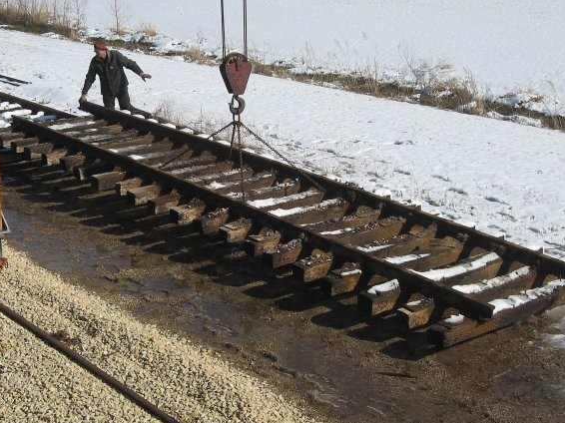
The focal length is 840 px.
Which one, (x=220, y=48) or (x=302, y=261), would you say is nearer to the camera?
(x=302, y=261)

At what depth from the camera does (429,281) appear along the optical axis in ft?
21.6

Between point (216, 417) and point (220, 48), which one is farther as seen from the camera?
point (220, 48)

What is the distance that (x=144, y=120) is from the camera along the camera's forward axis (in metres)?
11.5

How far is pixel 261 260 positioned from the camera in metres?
8.07

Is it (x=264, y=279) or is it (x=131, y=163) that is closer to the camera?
(x=264, y=279)

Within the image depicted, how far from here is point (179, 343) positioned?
21.0 feet

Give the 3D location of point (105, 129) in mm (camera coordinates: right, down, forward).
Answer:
(-2453, -1140, 11611)

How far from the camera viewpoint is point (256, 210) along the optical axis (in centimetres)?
815

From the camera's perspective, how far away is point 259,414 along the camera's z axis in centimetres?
536

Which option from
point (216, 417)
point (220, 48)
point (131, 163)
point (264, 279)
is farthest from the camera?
point (220, 48)

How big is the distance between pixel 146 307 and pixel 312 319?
1418 millimetres

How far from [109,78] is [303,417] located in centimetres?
820

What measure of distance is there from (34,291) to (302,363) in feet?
8.13

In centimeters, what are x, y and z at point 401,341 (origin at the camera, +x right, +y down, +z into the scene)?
(94, 103, 662)

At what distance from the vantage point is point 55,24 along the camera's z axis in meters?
24.8

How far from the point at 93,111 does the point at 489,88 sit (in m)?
8.39

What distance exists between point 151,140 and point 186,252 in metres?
3.12

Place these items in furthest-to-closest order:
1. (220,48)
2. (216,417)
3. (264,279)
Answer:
(220,48)
(264,279)
(216,417)

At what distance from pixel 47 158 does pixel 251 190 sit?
298cm

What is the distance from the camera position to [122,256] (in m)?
8.26

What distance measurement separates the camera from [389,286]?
6830 mm

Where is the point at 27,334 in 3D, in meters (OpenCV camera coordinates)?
(-1.92, 0.93, 6.31)
